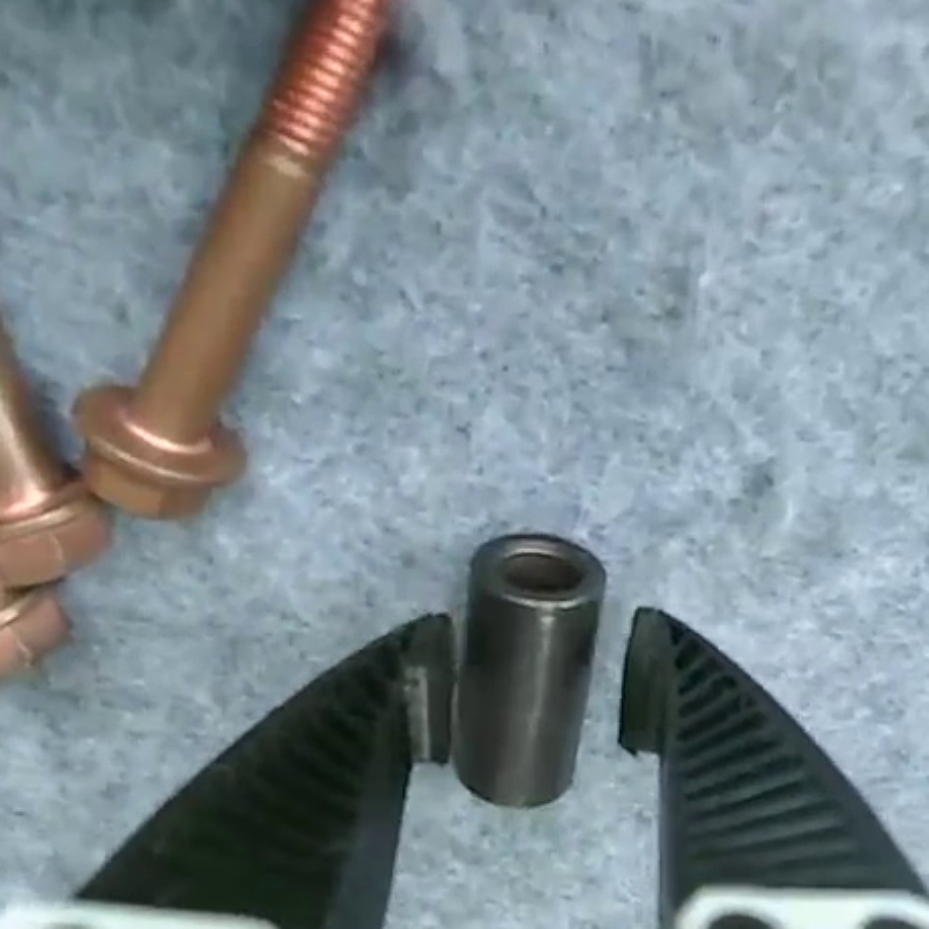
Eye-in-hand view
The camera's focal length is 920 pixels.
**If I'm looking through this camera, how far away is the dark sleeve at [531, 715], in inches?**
~4.4 in

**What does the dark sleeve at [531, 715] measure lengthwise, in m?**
~0.034 m

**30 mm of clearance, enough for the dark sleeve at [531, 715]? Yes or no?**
yes

